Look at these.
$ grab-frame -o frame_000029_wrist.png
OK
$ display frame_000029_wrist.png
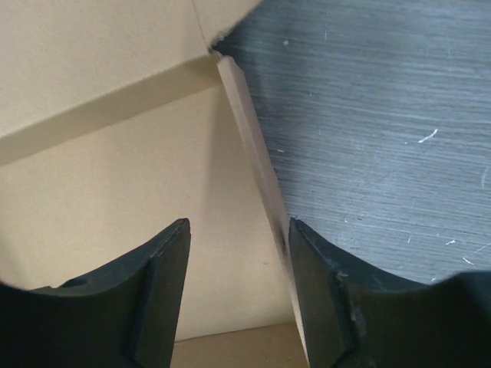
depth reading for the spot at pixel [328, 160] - 19.5cm
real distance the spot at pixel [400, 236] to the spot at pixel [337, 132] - 8.3cm
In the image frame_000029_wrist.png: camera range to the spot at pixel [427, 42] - 16.9cm
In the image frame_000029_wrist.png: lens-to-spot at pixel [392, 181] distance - 19.3cm
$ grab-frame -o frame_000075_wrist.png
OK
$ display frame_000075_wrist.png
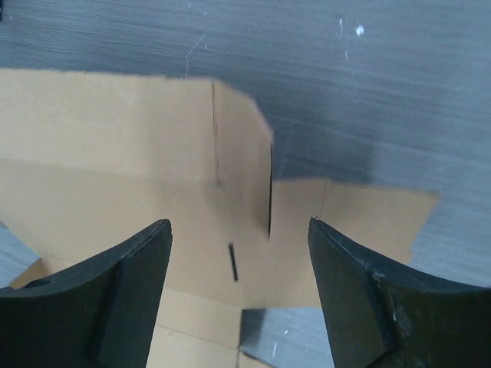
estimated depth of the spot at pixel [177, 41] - 32.9cm
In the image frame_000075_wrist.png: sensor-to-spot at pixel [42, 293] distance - 5.8cm
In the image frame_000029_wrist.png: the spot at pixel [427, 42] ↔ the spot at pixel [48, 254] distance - 31.0cm
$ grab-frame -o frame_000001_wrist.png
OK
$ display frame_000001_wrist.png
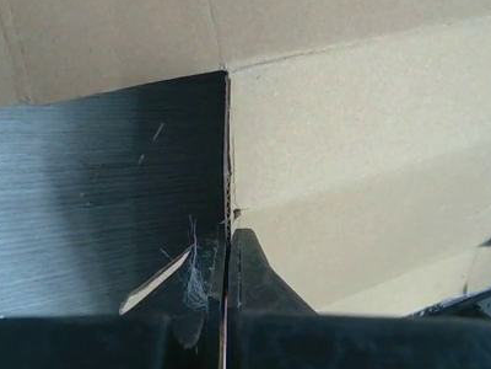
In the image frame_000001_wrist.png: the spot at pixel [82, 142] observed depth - 23.0cm
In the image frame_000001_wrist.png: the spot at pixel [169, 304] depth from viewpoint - 8.6cm
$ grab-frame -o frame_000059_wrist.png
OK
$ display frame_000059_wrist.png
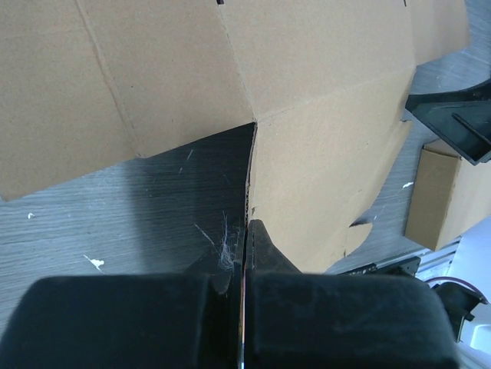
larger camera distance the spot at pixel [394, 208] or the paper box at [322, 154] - the spot at pixel [394, 208]
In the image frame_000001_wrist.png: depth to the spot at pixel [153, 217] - 27.4cm
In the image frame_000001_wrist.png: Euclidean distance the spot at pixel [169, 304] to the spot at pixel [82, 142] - 16.4cm
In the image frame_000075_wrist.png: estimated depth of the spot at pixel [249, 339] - 32.6cm
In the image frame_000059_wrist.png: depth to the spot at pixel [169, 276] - 3.5cm
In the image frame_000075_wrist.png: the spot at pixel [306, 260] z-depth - 30.1cm
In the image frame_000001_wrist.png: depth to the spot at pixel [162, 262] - 29.1cm
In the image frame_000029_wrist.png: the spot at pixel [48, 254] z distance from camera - 24.8cm
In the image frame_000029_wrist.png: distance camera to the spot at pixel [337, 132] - 18.9cm
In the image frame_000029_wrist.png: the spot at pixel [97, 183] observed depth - 22.4cm
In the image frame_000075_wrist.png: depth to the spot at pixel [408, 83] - 26.7cm
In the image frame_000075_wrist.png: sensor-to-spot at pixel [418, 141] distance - 26.8cm
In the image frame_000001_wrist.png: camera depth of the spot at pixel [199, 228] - 29.7cm
